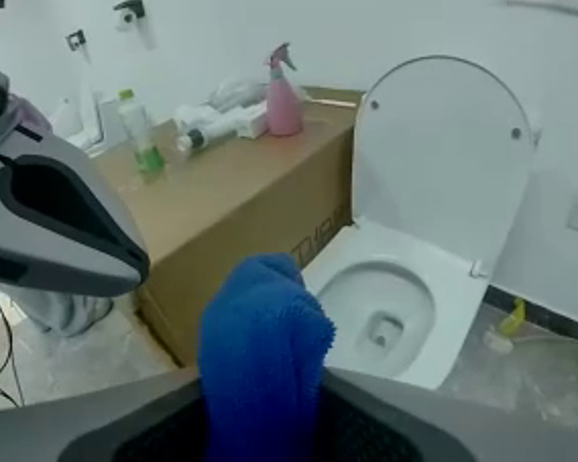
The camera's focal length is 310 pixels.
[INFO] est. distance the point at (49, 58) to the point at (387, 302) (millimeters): 3885
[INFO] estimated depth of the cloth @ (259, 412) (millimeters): 80
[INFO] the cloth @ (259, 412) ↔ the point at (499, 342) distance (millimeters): 1102
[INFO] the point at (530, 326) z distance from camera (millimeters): 878
